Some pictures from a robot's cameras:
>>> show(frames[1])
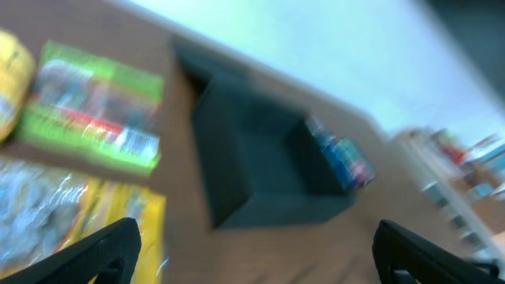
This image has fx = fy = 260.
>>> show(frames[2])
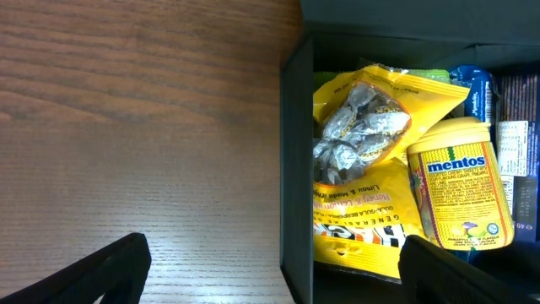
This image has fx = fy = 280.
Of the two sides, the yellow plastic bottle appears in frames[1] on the left.
